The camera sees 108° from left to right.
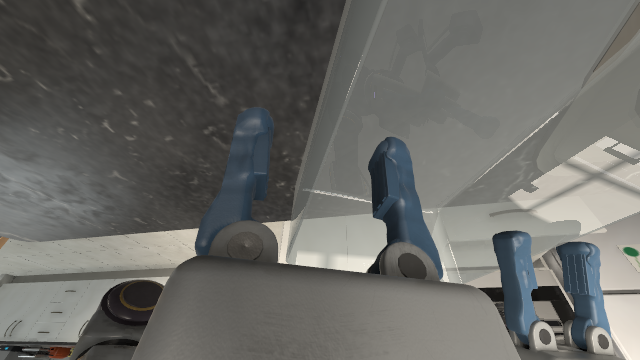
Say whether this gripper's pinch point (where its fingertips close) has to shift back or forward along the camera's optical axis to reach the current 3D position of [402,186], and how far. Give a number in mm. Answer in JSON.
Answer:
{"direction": "back", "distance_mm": 22}

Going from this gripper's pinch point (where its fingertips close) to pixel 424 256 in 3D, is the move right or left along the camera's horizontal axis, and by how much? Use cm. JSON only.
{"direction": "right", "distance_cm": 3.1}

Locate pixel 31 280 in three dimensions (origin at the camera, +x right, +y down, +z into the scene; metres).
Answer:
(-4.469, 1.557, 3.663)

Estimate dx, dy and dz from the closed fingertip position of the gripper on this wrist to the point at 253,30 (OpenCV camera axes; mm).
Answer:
(-49, -85, 44)

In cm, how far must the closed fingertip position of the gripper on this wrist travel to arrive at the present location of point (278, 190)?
19.9

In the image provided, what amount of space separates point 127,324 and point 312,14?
1.392 ft

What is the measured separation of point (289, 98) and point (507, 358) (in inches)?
7.94

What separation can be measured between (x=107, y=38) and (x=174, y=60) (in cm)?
4.5

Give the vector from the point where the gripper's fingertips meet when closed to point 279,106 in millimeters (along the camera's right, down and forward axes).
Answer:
(-39, -47, 91)

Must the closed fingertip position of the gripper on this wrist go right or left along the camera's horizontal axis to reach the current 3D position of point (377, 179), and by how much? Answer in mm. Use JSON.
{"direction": "right", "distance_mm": 24}

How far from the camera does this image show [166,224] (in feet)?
1.283

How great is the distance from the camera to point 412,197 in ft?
0.320

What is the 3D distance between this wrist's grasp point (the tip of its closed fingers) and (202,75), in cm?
13.7

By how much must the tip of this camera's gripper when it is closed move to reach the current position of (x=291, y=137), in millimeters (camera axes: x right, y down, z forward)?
(-31, -24, 118)

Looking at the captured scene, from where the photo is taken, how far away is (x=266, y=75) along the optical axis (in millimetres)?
191

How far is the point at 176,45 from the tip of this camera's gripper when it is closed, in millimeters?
145

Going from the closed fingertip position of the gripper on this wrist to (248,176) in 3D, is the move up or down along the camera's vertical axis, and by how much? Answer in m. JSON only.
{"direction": "down", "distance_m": 0.018}

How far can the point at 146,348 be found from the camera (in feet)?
0.116

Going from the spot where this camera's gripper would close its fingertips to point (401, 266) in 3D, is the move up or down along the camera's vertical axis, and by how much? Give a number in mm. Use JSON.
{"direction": "down", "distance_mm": 45}

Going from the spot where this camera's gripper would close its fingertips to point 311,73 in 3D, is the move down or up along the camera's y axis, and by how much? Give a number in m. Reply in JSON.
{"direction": "up", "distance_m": 0.065}
